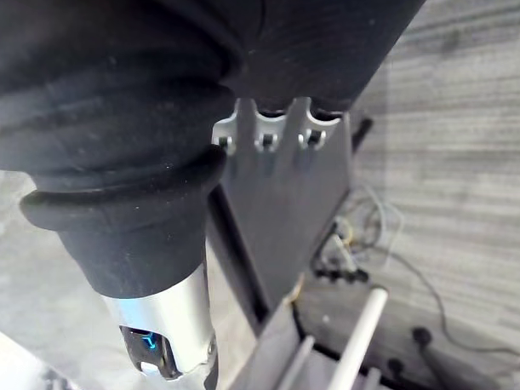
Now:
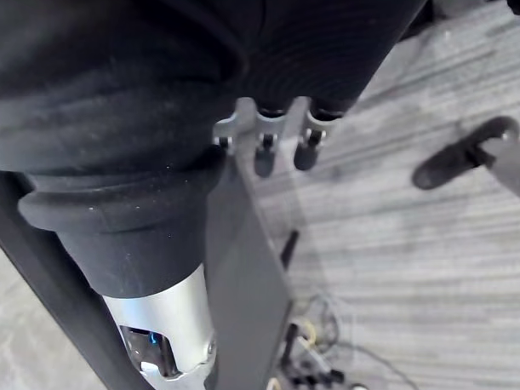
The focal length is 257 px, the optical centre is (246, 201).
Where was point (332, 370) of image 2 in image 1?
[358, 270]
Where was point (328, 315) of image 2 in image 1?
[374, 219]
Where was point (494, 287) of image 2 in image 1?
out of view
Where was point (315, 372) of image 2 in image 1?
[341, 268]
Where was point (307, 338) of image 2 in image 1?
[343, 238]
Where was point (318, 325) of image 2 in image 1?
[359, 228]
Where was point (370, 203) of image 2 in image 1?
[480, 92]
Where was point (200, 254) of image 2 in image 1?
on the gripper
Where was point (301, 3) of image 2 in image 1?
on the gripper
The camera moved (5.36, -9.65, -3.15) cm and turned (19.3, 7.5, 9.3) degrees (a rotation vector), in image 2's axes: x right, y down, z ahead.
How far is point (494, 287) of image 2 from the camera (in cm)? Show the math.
Same point in image 1: out of view, so can't triangulate
Estimated depth ≈ 59.7 cm
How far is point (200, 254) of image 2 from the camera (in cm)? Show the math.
Same point in image 1: it moves with the camera, so can't triangulate
Estimated depth ≈ 8.1 cm
